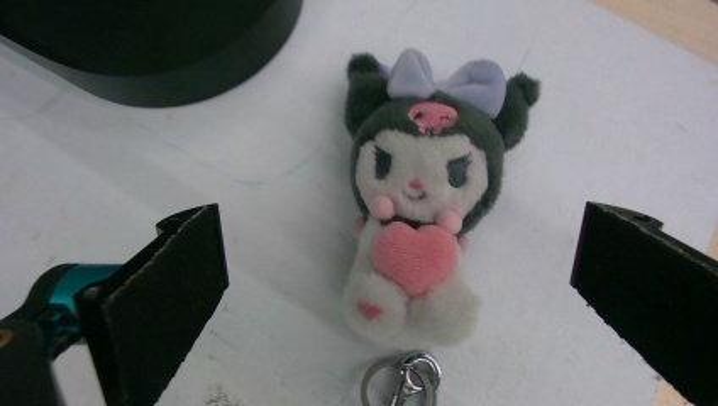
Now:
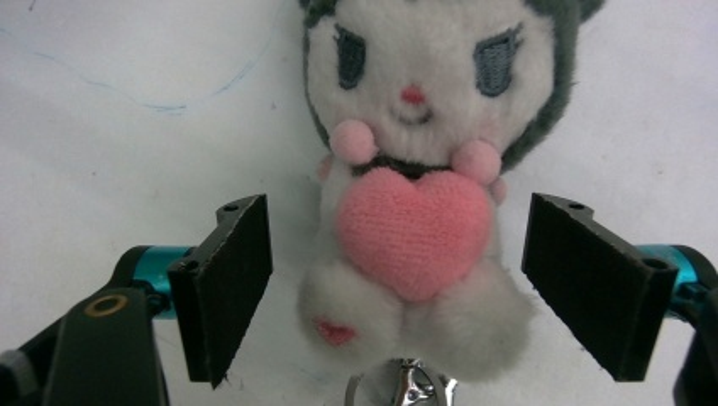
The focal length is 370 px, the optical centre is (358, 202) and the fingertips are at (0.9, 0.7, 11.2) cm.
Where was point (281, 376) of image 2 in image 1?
[313, 375]
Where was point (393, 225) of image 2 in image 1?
[405, 249]
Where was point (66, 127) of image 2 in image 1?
[179, 191]
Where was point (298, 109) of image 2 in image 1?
[338, 188]
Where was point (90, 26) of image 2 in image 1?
[205, 129]
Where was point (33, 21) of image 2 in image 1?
[169, 124]
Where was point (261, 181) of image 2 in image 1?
[308, 233]
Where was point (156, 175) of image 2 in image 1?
[237, 226]
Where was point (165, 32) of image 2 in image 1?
[254, 136]
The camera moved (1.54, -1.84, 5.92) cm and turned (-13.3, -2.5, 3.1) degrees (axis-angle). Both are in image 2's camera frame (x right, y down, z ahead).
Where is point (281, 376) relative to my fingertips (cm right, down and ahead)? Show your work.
In image 1: (313, 375)
Lens distortion: small
Corrected for the turn = (313, 375) rotated by (13.3, 2.5, -3.1) degrees = (339, 280)
Parallax in y = 280 - 376 = -96 px
Pixels from centre = 280 - 202 = 78 px
Depth = (focal length * move down - pixels from centre * move ahead) / parallax = (370 * (-1.84) - 78 * 5.92) / (-96) = (-680.8 - 461.76) / (-96) = -1142.56 / (-96) = 11.9 cm
Right of the camera = (x - centre x) * depth / focal length = (281 - 358) * 11.9 / 370 = -2.5 cm
Down from the camera = (y - centre y) * depth / focal length = (376 - 202) * 11.9 / 370 = 5.6 cm
From the fingertips = (right, down, depth) - fingertips = (-2.5, 5.6, 11.9) - (0.9, 0.7, 11.2) = (-3.4, 4.9, 0.7) cm
Between the fingers? no
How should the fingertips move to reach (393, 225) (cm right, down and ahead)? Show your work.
In image 1: (405, 249)
Lens distortion: small
Corrected for the turn = (405, 249) rotated by (13.3, 2.5, -3.1) degrees = (422, 160)
Parallax in y = 160 - 225 = -65 px
Pixels from centre = 160 - 202 = -42 px
Depth = (focal length * move down - pixels from centre * move ahead) / parallax = (370 * (-1.84) - (-42) * 5.92) / (-65) = (-680.8 - (-248.64)) / (-65) = -432.16 / (-65) = 6.6 cm
Right of the camera = (x - centre x) * depth / focal length = (393 - 358) * 6.6 / 370 = 0.6 cm
Down from the camera = (y - centre y) * depth / focal length = (225 - 202) * 6.6 / 370 = 0.4 cm
From the fingertips = (right, down, depth) - fingertips = (0.6, 0.4, 6.6) - (0.9, 0.7, 11.2) = (-0.3, -0.3, -4.6) cm
Between the fingers? maybe
